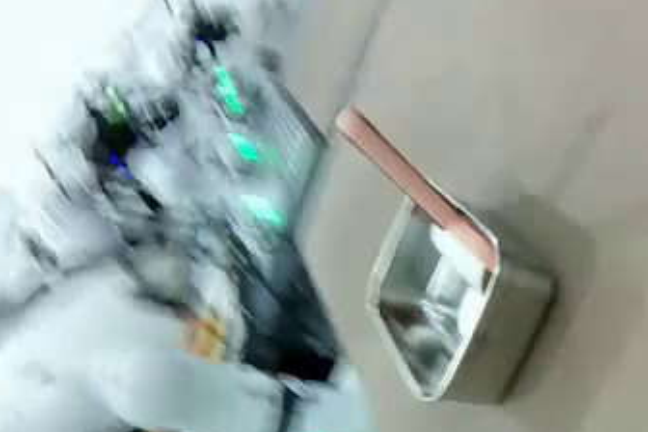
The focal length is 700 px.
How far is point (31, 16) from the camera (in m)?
3.979
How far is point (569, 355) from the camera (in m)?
0.433
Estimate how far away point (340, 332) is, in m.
0.844
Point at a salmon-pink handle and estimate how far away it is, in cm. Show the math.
Position in the image: (359, 132)
Endpoints: (340, 112), (496, 267)
Size in the image = sqrt((496 - 340)^2 + (267 - 112)^2) = 220 px
Physical size: about 14.6 cm
Distance from the camera = focal length * physical size / size in the image = 700 * 14.6 / 220 = 46.5 cm
